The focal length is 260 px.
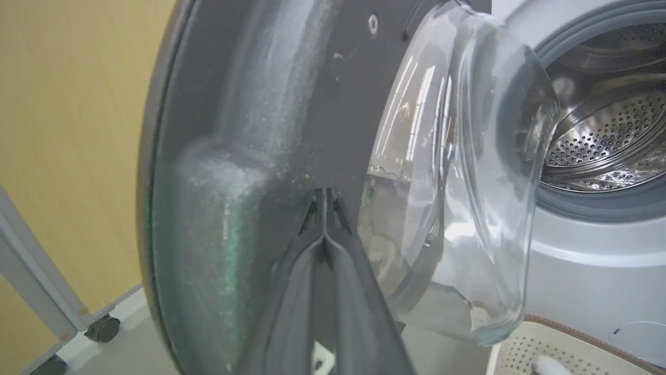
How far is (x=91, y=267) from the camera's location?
1.591 ft

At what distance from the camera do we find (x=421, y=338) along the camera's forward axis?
1.869 feet

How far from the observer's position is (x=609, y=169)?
0.398m

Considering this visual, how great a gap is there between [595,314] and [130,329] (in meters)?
1.051

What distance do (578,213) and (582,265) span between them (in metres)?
0.102

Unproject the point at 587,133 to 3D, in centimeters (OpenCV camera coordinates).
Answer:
(42.9, -8.0, 39.7)

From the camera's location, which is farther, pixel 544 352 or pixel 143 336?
pixel 143 336

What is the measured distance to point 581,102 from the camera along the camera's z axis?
38.4cm

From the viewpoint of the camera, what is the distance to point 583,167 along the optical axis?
417mm

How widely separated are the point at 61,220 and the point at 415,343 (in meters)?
0.743

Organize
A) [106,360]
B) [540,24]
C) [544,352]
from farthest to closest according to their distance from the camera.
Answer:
[106,360] → [544,352] → [540,24]

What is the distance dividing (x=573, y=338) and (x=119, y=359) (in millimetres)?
933

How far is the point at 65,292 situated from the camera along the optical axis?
453 mm

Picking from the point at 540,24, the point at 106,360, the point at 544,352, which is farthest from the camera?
the point at 106,360

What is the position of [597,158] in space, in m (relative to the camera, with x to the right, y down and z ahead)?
(0.452, -0.039, 0.402)

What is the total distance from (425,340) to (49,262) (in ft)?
2.496

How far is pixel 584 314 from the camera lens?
47.7 centimetres

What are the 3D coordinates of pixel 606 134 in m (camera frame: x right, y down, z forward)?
(0.452, -0.077, 0.385)

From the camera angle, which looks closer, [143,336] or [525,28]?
[525,28]

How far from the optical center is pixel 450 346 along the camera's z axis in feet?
1.787

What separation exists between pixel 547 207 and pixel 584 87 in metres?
0.211

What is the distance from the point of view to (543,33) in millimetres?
352

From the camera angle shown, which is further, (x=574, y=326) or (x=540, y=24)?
(x=574, y=326)
